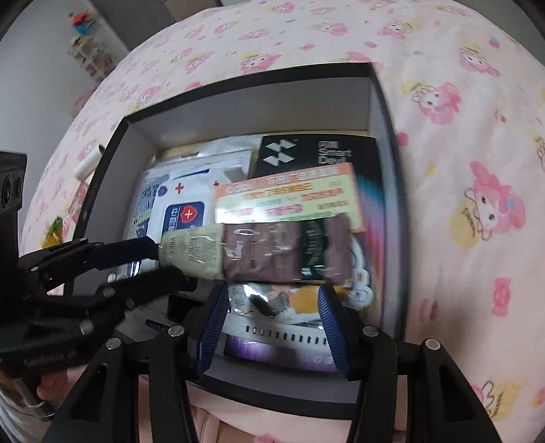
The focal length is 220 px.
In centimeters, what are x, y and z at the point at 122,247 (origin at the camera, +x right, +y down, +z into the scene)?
(-11.3, 1.9, 13.8)

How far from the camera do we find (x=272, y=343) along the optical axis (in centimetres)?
12.5

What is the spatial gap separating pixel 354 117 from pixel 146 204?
0.25 m

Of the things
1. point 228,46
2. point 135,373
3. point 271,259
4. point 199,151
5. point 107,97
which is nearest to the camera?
point 135,373

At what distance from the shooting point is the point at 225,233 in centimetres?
13.7

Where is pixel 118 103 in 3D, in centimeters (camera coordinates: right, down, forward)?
(-47.5, -37.1, 49.3)

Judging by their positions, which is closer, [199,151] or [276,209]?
[276,209]

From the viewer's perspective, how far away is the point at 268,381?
0.10m

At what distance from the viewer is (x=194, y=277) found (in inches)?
5.39

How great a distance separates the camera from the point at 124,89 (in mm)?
537

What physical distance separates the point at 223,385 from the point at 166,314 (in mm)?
81

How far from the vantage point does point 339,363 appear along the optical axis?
7.1 cm

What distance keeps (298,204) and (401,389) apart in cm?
17.1

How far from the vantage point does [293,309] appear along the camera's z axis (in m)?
0.12

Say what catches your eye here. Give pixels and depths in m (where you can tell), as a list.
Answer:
- orange-edged card pack (289, 197): 0.158 m
- pink bedspread (473, 164)
- black carton (311, 153): 0.169 m
- white wipes pack (181, 208): 0.183 m
- colourful packet (54, 234)

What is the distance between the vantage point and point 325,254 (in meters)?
0.12

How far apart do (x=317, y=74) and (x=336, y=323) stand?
7.24 inches

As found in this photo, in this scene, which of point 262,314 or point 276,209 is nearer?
point 262,314
